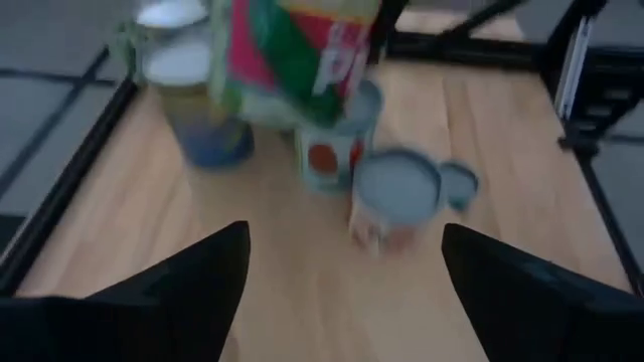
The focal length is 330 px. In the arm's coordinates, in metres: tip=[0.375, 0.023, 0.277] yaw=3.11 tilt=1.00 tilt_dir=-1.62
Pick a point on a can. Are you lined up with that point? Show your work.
Can: at (400, 195)
Going straight down, the gripper lands at: (334, 337)
Error right in the image: about 0.045 m
Error up in the image: about 0.079 m
Image right, in the arm's axes = (cos(yaw), sin(yaw)) = (cos(3.11), sin(3.11)) = (-1.000, 0.032)
Image up, in the arm's axes = (-sin(yaw), cos(yaw)) = (-0.032, -1.000)
Move = error right * image right + error up * image up = 0.045 * (-1.000, 0.032) + 0.079 * (-0.032, -1.000) = (-0.048, -0.078) m
Goal = tip + move = (0.375, 0.023) + (-0.048, -0.078) = (0.327, -0.055) m
Distance to move = sqrt((-0.048)^2 + (-0.078)^2) = 0.092 m
Lined up (within 0.02 m)? 0.092 >= 0.02, so no
